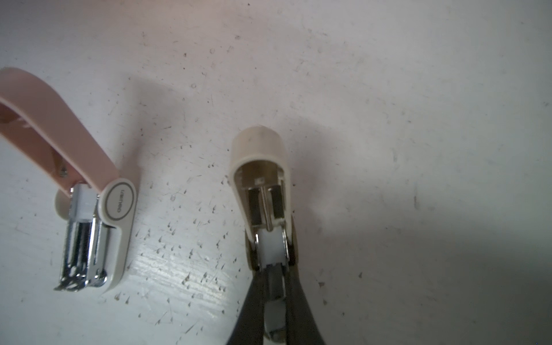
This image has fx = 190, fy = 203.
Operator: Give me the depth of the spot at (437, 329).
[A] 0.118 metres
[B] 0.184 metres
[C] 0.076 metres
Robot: A
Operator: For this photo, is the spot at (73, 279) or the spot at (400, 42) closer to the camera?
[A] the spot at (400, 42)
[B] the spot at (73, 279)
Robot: B
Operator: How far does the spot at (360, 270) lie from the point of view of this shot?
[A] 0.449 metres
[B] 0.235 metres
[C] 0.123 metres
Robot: C
